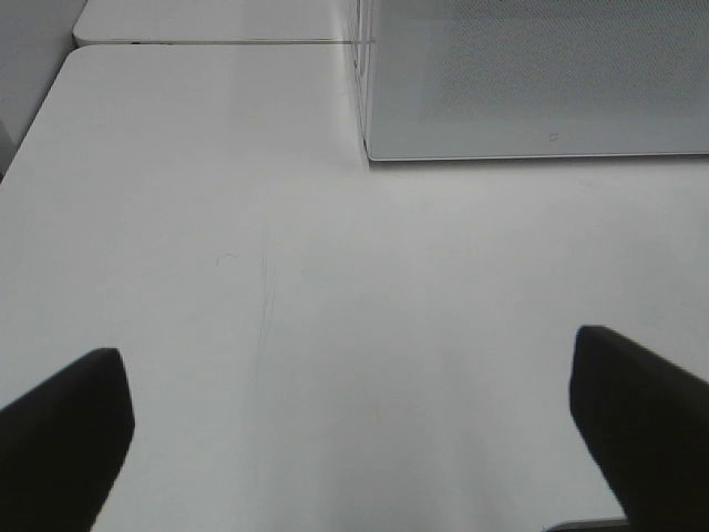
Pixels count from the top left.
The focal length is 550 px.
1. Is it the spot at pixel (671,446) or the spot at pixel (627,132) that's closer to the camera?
The spot at pixel (671,446)
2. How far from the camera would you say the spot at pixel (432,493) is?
~34.2 cm
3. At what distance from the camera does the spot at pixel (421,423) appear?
~37.2 cm
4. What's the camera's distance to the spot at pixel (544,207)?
~51.3 cm
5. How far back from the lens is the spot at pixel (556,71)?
~47.8 cm
